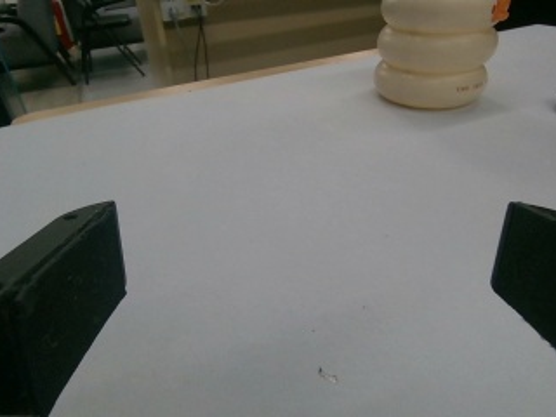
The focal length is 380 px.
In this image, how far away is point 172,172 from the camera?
0.917ft

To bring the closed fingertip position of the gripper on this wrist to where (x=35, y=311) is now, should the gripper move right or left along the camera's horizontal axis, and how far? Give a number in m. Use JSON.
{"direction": "left", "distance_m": 0.046}

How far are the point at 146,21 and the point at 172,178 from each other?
64.30 inches

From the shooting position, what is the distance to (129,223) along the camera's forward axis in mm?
228

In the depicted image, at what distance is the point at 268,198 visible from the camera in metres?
0.24

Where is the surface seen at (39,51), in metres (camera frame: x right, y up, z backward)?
(-1.827, 1.202, -2.807)

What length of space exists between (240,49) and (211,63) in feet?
0.46

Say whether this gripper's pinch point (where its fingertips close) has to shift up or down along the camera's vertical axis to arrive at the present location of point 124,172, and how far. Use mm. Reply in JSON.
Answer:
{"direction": "up", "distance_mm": 35}

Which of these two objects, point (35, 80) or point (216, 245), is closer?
point (216, 245)

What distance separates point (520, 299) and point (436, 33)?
28.9 centimetres

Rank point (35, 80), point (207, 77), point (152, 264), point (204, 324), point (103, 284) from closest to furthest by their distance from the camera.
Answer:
point (103, 284) → point (204, 324) → point (152, 264) → point (207, 77) → point (35, 80)

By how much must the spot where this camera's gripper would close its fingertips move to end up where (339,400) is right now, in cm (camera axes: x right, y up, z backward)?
(1.6, -6.2, -2.3)

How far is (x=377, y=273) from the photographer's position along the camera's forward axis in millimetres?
187

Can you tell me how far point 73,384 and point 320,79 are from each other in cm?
40.0

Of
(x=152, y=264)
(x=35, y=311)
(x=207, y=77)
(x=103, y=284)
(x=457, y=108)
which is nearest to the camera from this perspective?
(x=35, y=311)

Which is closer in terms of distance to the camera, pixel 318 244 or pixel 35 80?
pixel 318 244

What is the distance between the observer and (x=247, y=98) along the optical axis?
15.98 inches

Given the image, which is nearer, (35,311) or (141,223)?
(35,311)

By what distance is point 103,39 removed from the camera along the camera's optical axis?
310.9cm

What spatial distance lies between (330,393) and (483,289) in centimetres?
9.1

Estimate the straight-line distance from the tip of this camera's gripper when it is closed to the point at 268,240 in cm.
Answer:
9.8

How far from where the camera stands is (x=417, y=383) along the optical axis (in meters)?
0.14

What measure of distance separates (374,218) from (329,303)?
71 mm

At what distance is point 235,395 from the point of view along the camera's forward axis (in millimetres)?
139

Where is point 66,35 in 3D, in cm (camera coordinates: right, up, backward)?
(-189.3, 155.0, -330.0)

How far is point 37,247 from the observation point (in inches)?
2.67

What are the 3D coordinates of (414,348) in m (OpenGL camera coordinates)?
(0.055, -0.056, -0.153)
